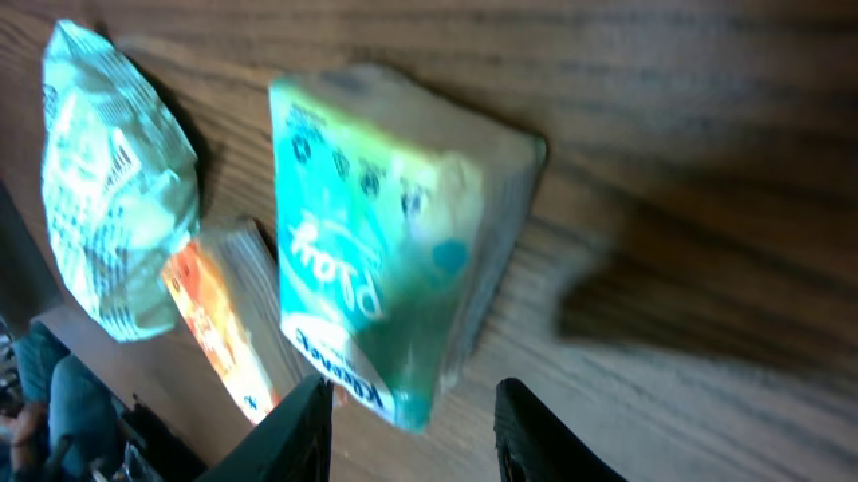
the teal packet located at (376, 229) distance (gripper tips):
4.3 centimetres
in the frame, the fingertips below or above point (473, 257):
below
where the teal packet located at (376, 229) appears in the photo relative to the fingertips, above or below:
above
